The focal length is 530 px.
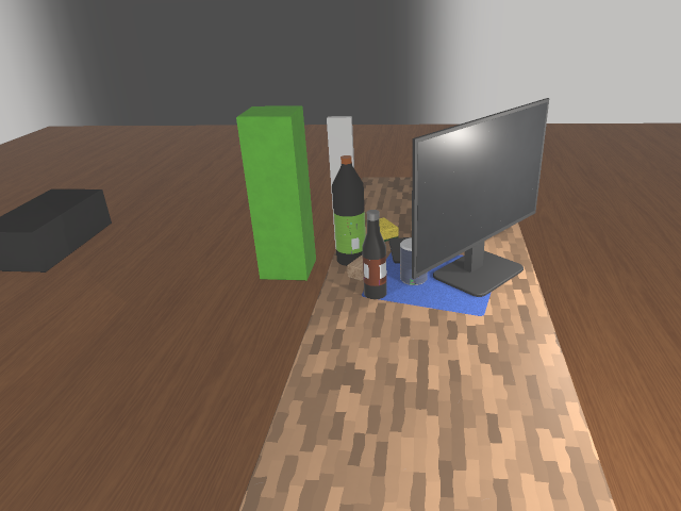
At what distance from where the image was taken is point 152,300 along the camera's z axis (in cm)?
273.5

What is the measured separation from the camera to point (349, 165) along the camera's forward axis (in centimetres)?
141.7

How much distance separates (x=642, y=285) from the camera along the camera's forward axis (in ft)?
8.43

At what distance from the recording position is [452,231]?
4.219ft

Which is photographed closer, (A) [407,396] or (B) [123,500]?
(A) [407,396]

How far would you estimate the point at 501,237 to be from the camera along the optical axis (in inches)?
64.16

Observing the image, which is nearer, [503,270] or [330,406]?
[330,406]

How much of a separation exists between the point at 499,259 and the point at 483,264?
5.9cm

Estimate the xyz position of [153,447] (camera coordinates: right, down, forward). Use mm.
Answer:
(-639, 661, 1854)

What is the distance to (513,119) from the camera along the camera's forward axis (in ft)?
4.30

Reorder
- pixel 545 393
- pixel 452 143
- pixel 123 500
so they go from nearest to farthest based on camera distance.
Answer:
1. pixel 545 393
2. pixel 452 143
3. pixel 123 500

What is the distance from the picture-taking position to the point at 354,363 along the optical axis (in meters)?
1.13

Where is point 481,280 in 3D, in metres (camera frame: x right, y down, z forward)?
(0.378, 0.067, 1.385)

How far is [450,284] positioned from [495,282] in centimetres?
11.8

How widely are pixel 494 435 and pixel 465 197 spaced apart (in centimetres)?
58.4

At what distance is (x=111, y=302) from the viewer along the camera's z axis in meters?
2.74

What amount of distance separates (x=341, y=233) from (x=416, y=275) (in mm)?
319
